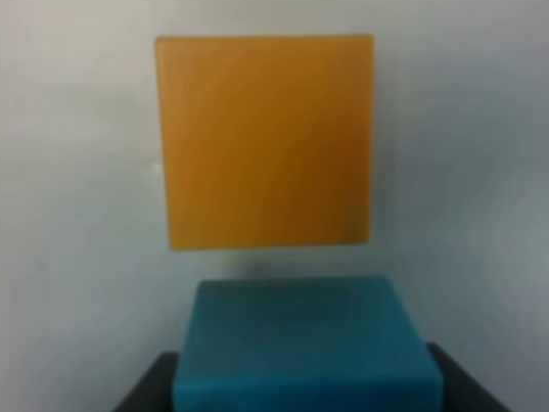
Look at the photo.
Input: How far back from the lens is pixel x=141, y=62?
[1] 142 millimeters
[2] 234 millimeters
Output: [1] 142 millimeters
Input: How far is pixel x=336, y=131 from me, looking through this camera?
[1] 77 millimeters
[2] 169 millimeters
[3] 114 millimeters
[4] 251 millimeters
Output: [3] 114 millimeters
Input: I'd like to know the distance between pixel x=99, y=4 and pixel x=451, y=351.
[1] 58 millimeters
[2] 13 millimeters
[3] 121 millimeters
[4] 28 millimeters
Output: [3] 121 millimeters
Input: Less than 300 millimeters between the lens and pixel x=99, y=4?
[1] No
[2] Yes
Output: [2] Yes
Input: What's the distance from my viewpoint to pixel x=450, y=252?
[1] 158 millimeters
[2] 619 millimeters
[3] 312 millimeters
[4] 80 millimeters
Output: [1] 158 millimeters
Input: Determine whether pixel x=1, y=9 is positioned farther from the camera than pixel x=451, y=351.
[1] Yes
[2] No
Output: [2] No
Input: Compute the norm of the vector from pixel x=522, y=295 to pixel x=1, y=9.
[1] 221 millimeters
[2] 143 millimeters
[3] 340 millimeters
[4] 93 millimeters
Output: [2] 143 millimeters
